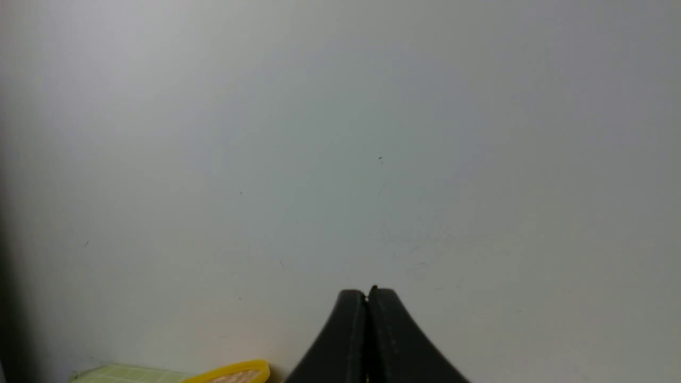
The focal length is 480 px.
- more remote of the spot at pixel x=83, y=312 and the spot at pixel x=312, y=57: The spot at pixel x=83, y=312.
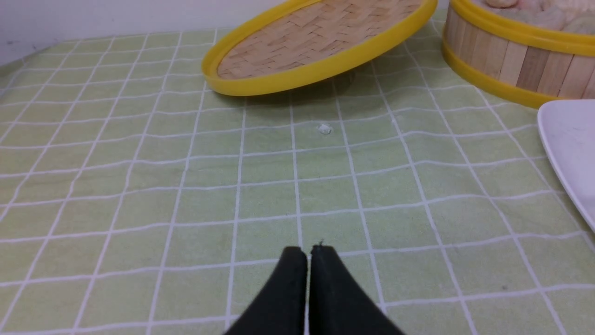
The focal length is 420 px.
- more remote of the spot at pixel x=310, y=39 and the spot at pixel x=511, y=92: The spot at pixel x=310, y=39.
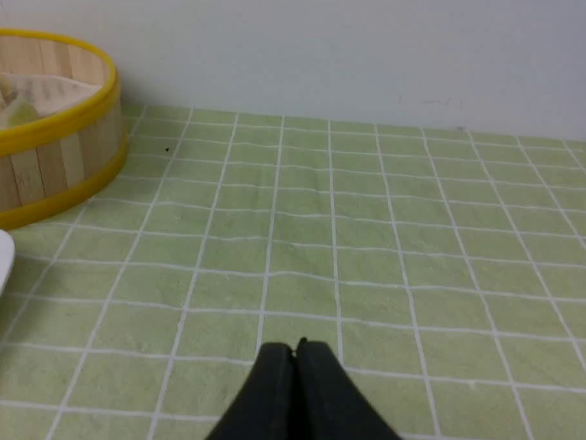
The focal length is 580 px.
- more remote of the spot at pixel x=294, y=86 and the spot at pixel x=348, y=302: The spot at pixel x=294, y=86.
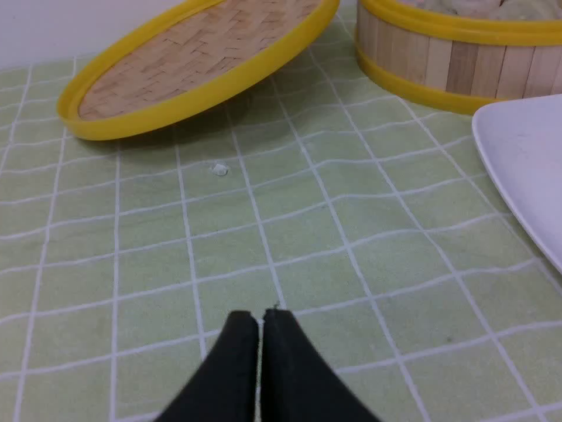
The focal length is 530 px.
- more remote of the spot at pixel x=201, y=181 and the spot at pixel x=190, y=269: The spot at pixel x=201, y=181.
